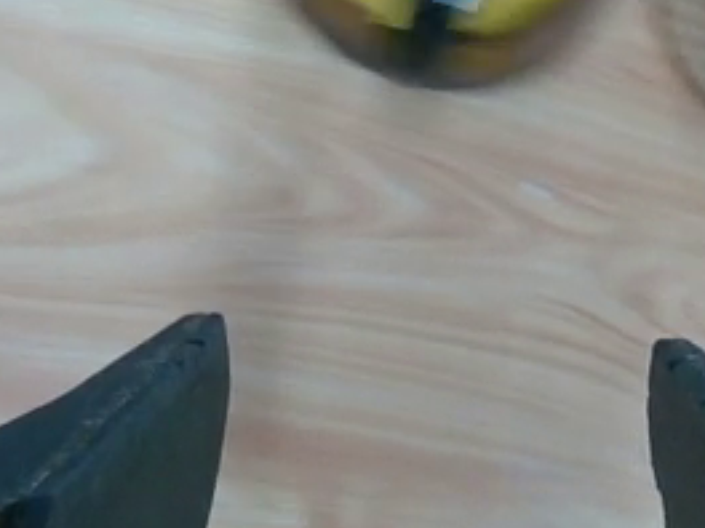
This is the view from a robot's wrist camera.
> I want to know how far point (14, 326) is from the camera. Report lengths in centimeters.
26.8 cm
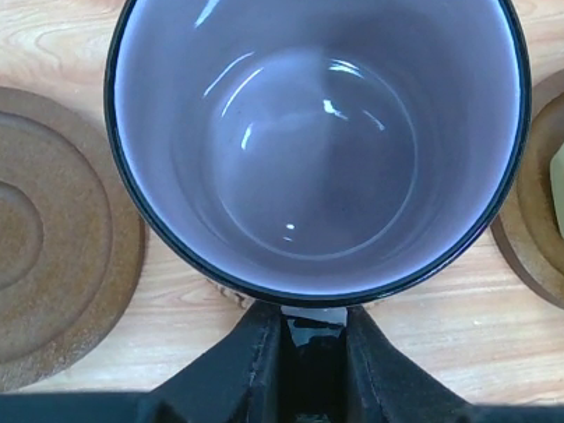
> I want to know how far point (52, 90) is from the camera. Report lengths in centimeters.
21.8 cm
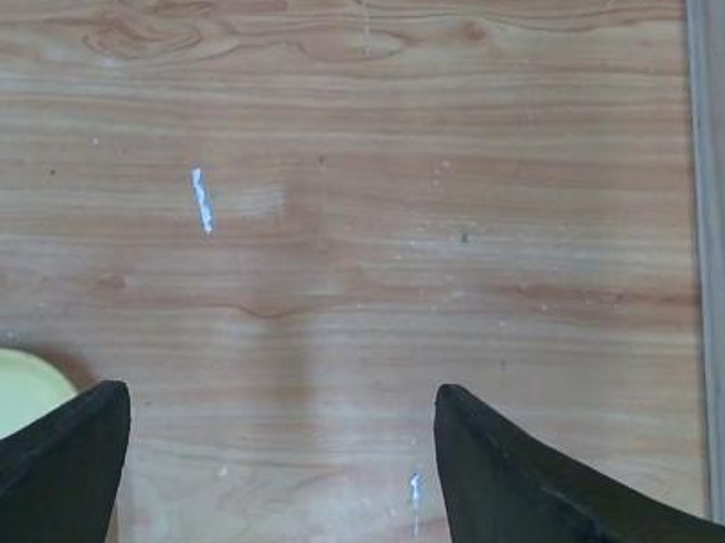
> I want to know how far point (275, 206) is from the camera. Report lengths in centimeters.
27.9 cm
